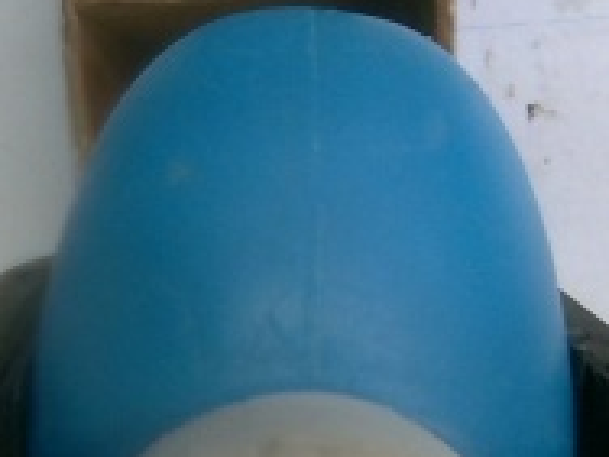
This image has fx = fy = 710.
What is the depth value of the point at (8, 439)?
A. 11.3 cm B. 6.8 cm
B. 6.8 cm
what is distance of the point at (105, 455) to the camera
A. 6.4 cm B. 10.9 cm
A. 6.4 cm
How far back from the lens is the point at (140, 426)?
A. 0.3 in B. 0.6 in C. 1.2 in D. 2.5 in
D. 2.5 in
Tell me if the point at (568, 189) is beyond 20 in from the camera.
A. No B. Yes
A. No
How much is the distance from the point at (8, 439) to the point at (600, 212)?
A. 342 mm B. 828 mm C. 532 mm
A. 342 mm
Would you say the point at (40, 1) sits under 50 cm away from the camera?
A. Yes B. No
A. Yes
